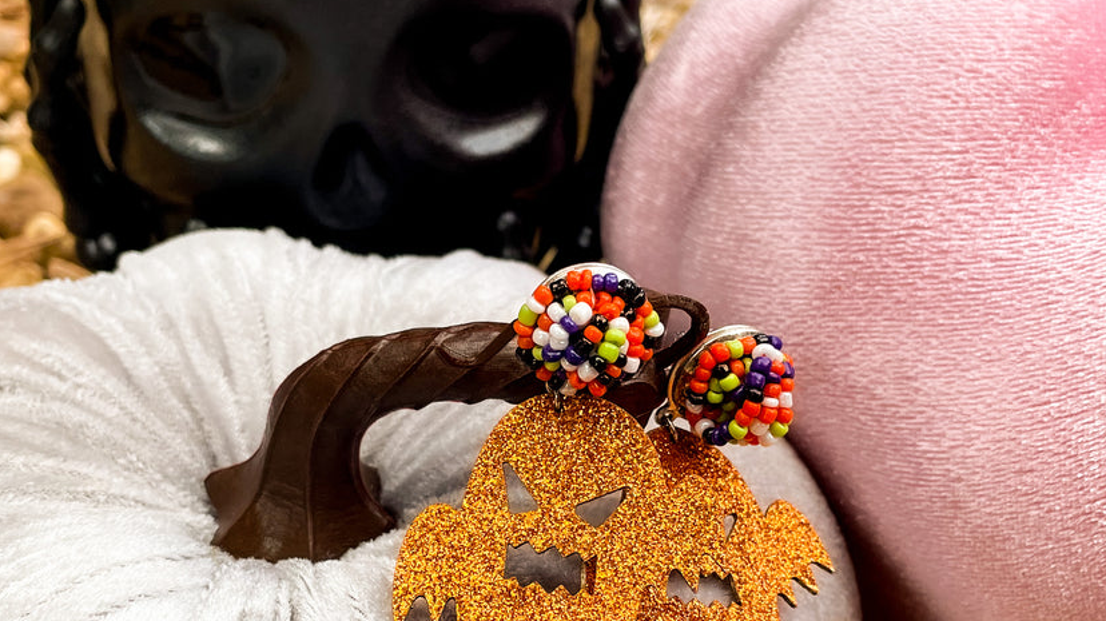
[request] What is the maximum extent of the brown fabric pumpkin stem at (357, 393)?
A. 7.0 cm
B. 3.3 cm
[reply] A. 7.0 cm
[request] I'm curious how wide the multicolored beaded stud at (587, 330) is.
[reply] 1.8 cm
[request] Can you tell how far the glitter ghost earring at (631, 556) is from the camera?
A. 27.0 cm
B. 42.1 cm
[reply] A. 27.0 cm
